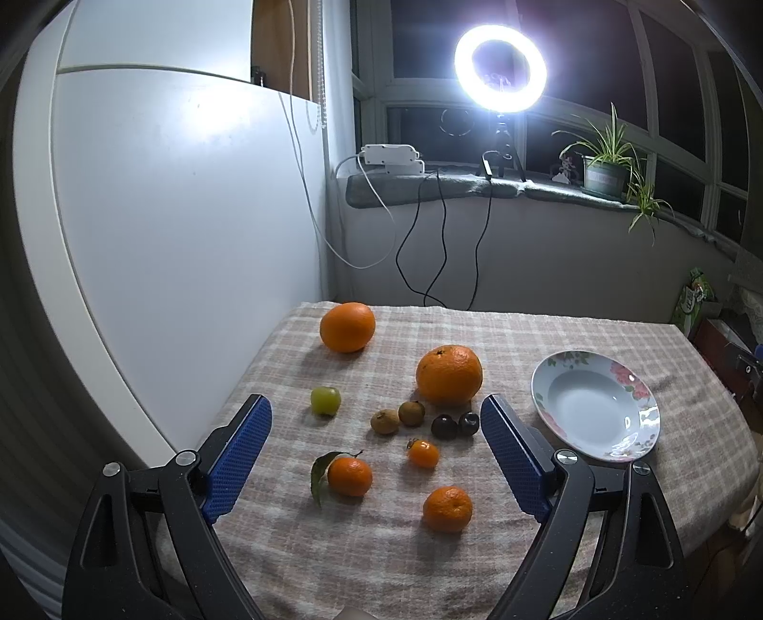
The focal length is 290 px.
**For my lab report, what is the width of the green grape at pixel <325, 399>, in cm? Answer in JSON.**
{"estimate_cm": 3.4}

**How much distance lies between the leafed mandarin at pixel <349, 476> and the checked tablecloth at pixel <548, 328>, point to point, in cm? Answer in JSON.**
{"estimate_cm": 39.1}

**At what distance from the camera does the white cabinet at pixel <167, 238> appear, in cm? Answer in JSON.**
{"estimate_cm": 23.3}

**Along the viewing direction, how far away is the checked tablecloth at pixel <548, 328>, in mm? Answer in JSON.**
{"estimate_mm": 427}

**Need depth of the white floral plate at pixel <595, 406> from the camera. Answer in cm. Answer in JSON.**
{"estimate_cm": 27.0}

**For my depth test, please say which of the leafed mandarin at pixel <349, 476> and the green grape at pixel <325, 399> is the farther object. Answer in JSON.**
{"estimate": "green grape"}

